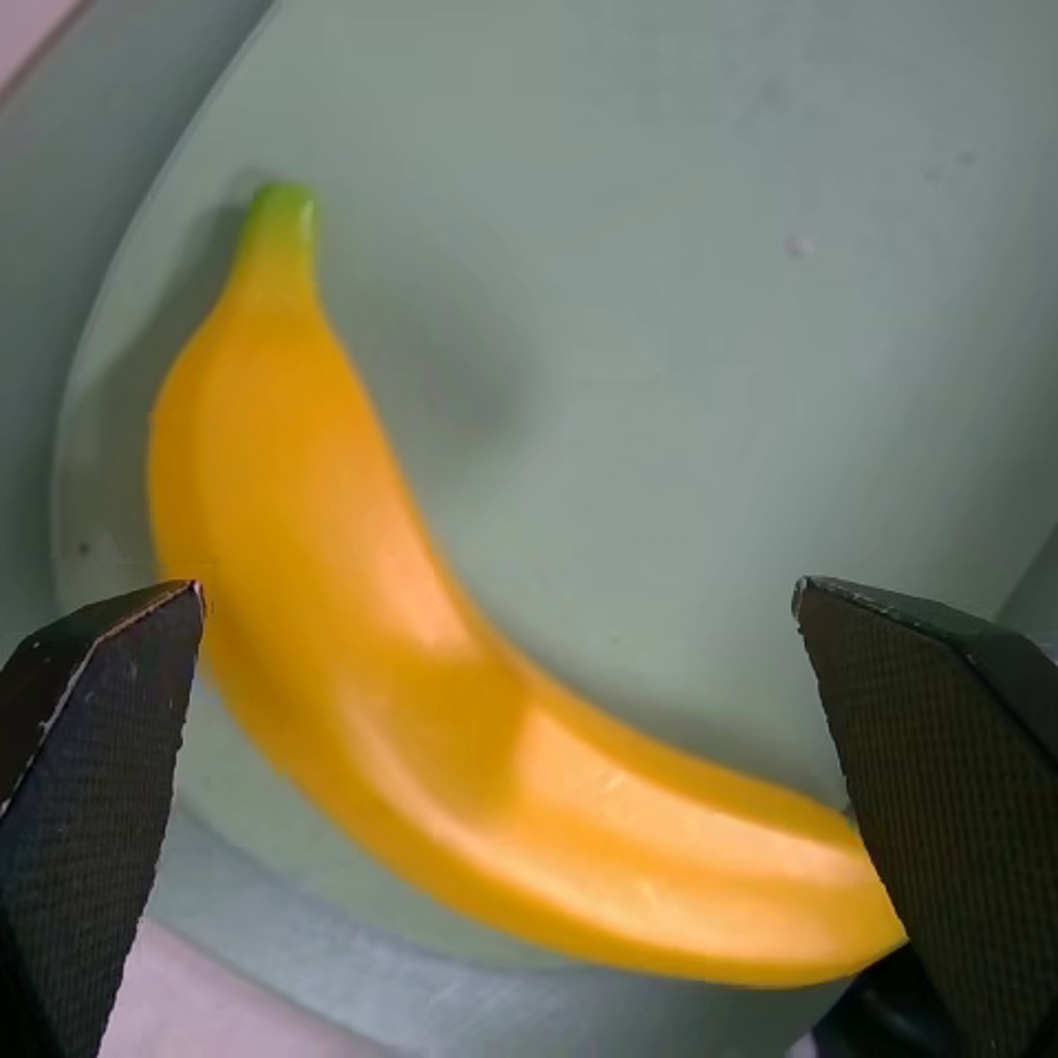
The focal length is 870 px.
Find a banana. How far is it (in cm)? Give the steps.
Location: (563, 827)
Edges: (183, 351), (721, 981)
Size in the image = sqrt((721 - 183)^2 + (981 - 351)^2) = 828 px
Actual size ≈ 13.2 cm
Depth = focal length * actual size / size in the image = 870 * 13.2 / 828 = 13.9 cm
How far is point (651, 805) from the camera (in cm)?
13.8
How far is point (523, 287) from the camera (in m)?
0.151
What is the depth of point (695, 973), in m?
0.139
